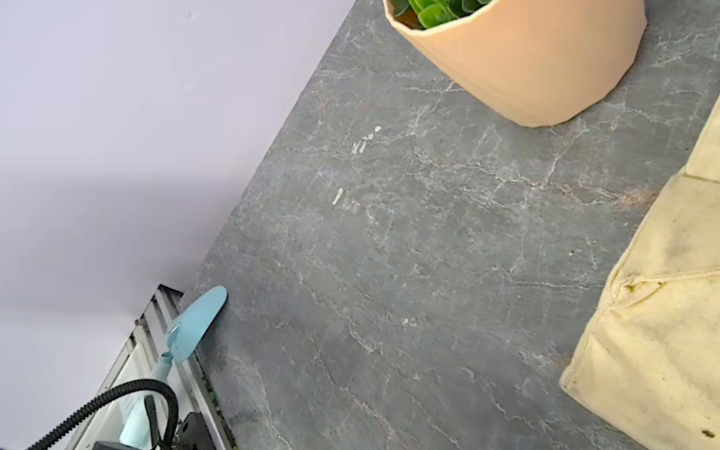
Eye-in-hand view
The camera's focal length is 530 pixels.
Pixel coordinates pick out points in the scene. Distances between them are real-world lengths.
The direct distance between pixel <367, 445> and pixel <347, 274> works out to 14.3 centimeters.
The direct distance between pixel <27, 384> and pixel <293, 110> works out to 47.9 centimeters.
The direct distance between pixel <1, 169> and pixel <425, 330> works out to 47.8 centimeters.
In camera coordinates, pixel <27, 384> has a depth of 67.3 centimeters.
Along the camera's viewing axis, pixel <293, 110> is 63.2 centimeters out.
